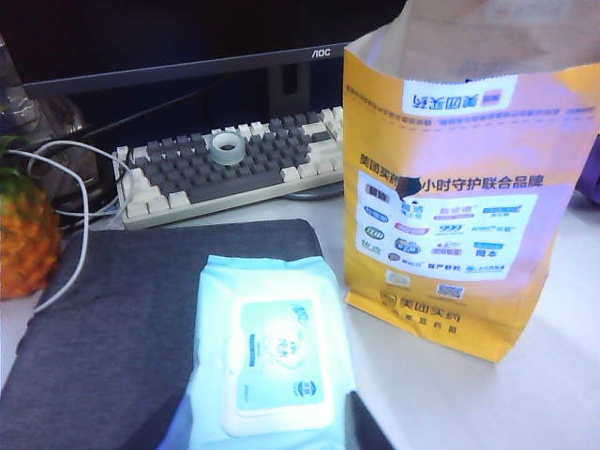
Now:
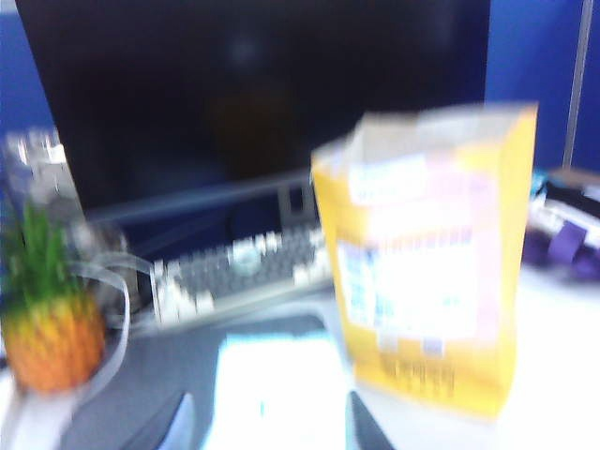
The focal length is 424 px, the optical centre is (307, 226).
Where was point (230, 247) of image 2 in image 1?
[208, 128]
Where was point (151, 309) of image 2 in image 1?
[114, 197]
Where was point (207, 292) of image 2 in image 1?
[181, 182]
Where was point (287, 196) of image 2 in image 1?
[279, 70]
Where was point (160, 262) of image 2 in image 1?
[124, 140]
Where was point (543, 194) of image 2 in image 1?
hidden
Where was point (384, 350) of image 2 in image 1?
[392, 283]
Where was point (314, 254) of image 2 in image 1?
[307, 146]
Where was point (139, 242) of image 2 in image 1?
[95, 116]
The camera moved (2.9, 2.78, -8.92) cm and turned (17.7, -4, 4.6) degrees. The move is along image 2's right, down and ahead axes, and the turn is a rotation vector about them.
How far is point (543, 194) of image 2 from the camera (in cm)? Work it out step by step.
Same point in image 1: hidden, so can't triangulate
Depth by eye ≈ 74.0 cm
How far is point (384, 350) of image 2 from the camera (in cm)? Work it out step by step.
Same point in image 1: (392, 283)
Lens distortion: small
With the camera's turn undone = (392, 283) rotated by (-17.7, 4, -4.6) degrees = (444, 420)
Disparity in y = 420 − 350 = 70 px
Pixels from centre = 420 − 226 = 194 px
Depth = (focal length × move down − pixels from centre × move ahead) ÷ disparity = (424 × 2.78 − 194 × (-8.92)) ÷ 70 = (1178.72 − (-1730.48)) ÷ 70 = 2909.2 ÷ 70 = 41.6 cm
